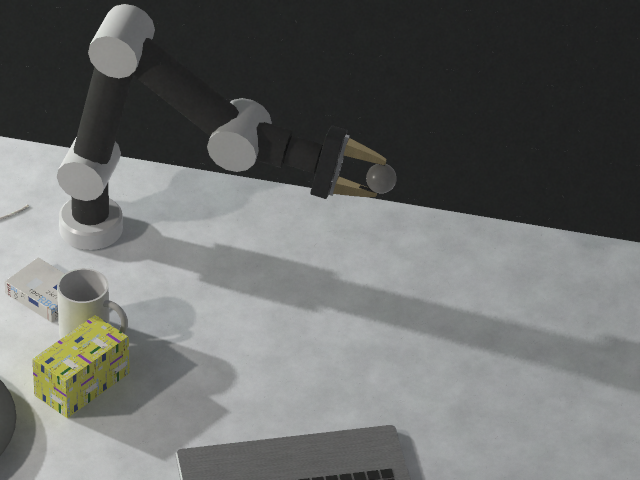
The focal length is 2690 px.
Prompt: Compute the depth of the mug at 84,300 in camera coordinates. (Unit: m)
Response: In this image, the depth of the mug at 84,300 is roughly 3.86 meters.

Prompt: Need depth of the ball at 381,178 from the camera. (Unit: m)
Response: From the lens, the ball at 381,178 is about 3.78 meters away.

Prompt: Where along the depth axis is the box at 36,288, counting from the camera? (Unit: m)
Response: Relative to the camera, the box at 36,288 sits at a depth of 3.89 meters.

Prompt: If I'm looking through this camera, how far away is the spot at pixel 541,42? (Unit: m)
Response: The spot at pixel 541,42 is at a depth of 5.68 meters.

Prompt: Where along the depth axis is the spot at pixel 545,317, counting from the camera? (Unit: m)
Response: The picture puts the spot at pixel 545,317 at a depth of 3.91 meters.

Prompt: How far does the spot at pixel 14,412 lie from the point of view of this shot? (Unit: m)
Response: Measured from the camera, the spot at pixel 14,412 is 3.70 meters away.

